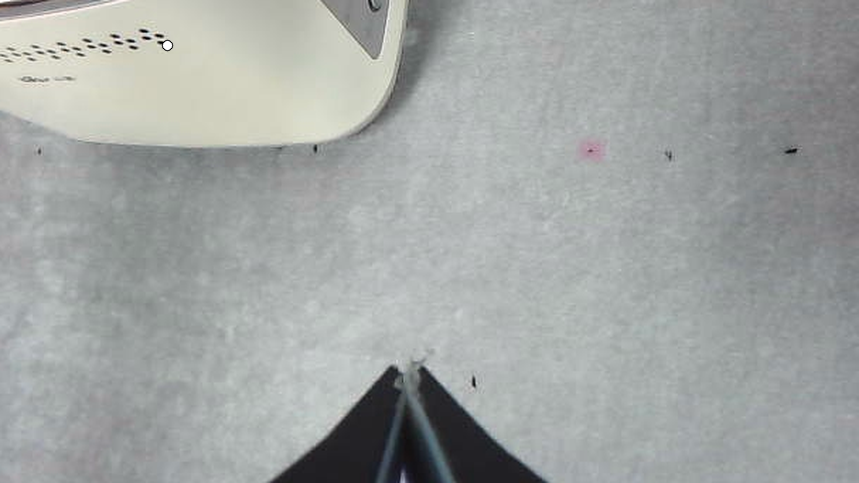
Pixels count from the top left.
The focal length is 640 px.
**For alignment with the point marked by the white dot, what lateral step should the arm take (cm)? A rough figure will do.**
left by 10 cm

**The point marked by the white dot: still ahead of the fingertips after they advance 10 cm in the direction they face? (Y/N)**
Y

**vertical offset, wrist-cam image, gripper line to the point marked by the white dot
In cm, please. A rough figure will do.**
up by 6 cm

